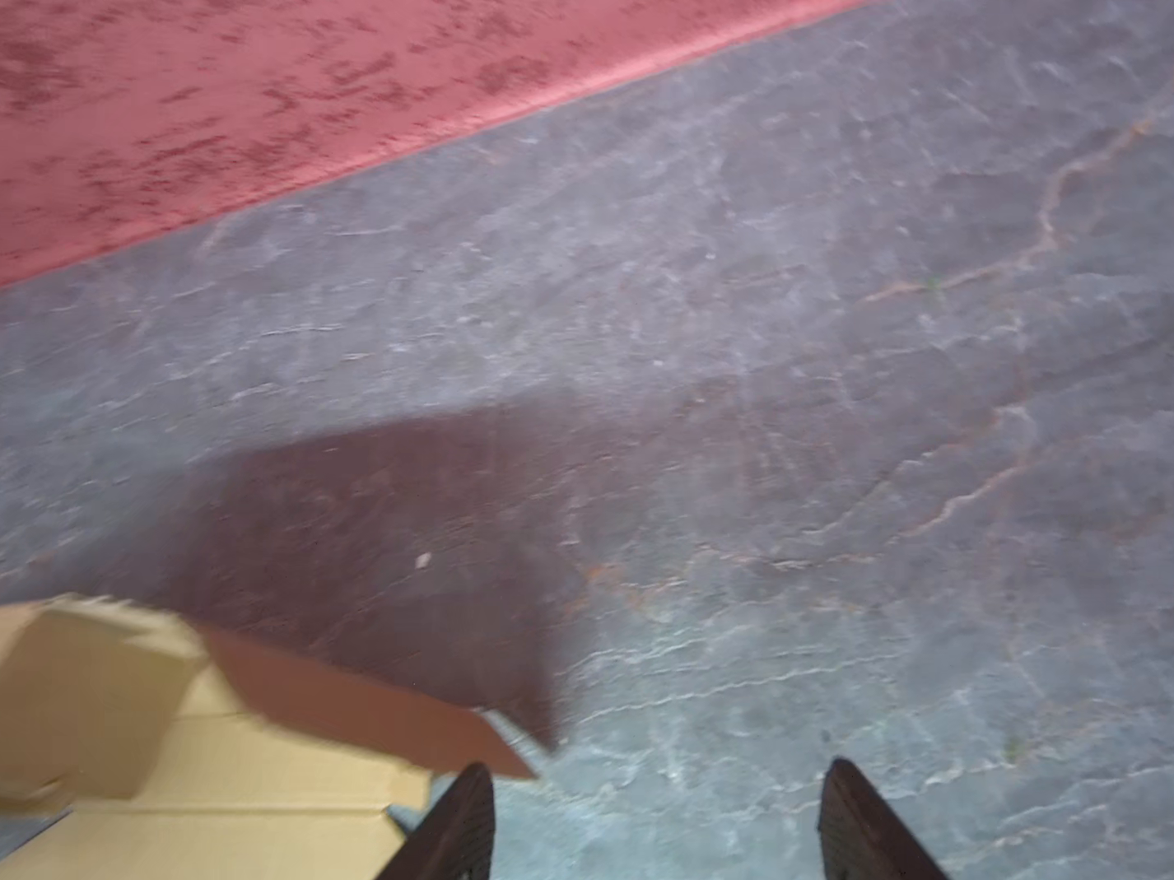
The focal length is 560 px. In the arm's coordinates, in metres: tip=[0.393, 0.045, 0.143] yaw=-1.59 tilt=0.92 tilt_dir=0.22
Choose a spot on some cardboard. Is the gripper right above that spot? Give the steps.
Cardboard: pixel (29, 728)
Where the gripper would land: (747, 763)
Offset right in the image ≈ -0.153 m
Offset up in the image ≈ 0.011 m
Image right, in the arm's axes = (cos(yaw), sin(yaw)) = (cos(-1.59), sin(-1.59)) = (-0.019, -1.000)
Image up, in the arm's axes = (-sin(yaw), cos(yaw)) = (1.000, -0.019)
Move = offset right × image right + offset up × image up = -0.153 × (-0.019, -1.000) + 0.011 × (1.000, -0.019) = (0.014, 0.153) m
Goal = tip + move = (0.393, 0.045) + (0.014, 0.153) = (0.407, 0.198) m
Length of the move = √(0.014² + 0.153²) = 0.154 m
Lined up (within 0.02 m)? 0.154 ≥ 0.02, so no
